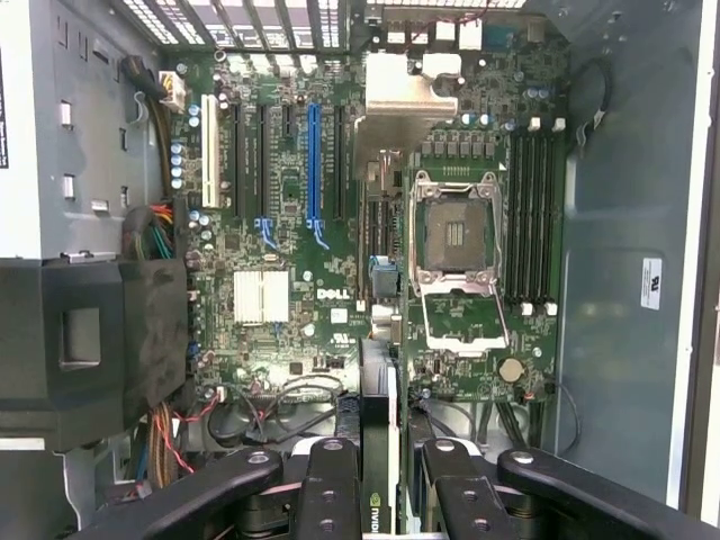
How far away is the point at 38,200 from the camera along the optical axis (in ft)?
0.705

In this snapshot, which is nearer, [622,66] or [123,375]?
[123,375]

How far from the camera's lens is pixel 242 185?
0.356 meters

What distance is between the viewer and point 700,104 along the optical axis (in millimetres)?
217

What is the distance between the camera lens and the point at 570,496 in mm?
86

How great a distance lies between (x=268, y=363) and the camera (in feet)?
1.214

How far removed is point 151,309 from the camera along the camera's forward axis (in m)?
0.281

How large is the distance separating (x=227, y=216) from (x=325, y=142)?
3.91 inches

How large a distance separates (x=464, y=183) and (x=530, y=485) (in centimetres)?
29.9

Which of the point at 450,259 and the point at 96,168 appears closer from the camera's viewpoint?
the point at 96,168

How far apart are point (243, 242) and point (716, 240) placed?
0.308 meters

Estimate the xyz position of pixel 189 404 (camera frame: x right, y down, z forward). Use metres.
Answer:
(-0.138, 0.105, 0.358)

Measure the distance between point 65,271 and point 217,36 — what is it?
0.686 ft

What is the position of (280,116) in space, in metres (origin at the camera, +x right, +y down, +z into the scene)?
(-0.063, -0.127, 0.355)

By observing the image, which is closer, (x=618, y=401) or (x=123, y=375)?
(x=123, y=375)

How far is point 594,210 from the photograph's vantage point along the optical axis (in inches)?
12.94

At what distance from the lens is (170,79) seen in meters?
0.327

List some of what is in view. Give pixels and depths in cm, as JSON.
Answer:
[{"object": "gpu", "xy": [377, 422], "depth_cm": 12.6}, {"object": "black power-supply shroud", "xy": [90, 338], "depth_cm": 23.6}]
